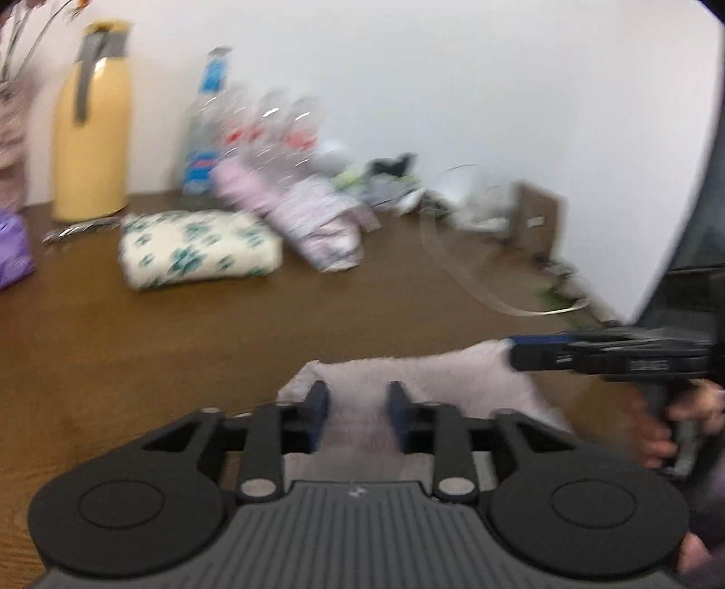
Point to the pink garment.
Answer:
(422, 376)

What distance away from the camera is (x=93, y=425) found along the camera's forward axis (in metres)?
0.171

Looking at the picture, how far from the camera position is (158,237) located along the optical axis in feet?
1.003

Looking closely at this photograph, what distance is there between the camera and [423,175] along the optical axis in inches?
33.81

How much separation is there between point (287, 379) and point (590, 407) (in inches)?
14.34

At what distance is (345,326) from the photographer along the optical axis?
35.2 centimetres

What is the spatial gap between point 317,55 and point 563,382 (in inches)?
28.09

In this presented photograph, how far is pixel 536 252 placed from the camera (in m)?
0.885

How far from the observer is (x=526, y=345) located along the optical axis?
0.203 metres

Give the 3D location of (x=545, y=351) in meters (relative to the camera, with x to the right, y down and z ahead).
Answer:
(0.121, 0.028, 0.198)

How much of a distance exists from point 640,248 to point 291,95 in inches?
54.41

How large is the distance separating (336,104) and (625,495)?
75.9 centimetres

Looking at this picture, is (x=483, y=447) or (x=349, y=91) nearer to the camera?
(x=483, y=447)

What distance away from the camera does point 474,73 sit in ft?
2.351

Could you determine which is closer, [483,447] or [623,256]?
[483,447]

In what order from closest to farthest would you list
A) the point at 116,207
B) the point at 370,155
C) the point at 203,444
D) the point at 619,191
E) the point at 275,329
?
1. the point at 203,444
2. the point at 275,329
3. the point at 116,207
4. the point at 370,155
5. the point at 619,191

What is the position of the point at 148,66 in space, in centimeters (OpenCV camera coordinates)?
(-36.7, -41.9, 39.4)

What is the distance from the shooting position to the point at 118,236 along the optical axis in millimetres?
374
